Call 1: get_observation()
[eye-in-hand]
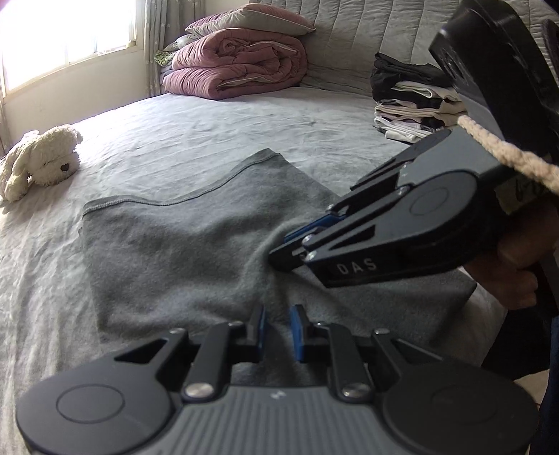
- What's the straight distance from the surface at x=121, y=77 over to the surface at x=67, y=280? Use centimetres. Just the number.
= 253.9
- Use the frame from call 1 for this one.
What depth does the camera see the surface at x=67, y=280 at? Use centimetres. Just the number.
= 19.6
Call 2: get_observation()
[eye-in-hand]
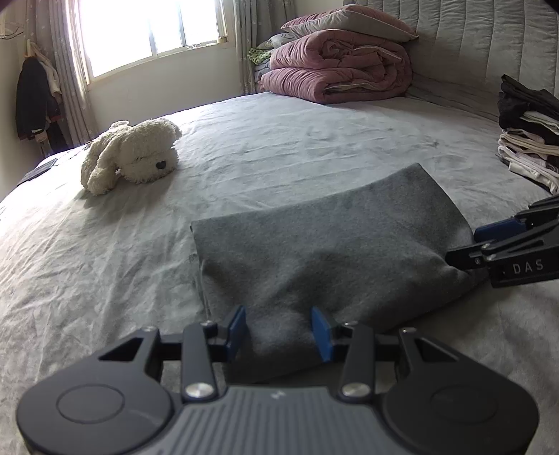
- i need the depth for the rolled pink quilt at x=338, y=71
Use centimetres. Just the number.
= 90.4
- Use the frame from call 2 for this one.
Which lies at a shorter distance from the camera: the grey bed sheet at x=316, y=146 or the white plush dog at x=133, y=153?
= white plush dog
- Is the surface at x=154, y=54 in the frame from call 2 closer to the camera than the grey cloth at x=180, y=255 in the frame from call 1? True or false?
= false
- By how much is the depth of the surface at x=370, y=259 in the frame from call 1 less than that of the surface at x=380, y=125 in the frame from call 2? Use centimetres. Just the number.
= 50.4
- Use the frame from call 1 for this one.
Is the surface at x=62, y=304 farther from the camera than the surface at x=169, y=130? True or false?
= false
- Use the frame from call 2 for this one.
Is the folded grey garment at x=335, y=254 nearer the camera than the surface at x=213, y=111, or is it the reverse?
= folded grey garment at x=335, y=254
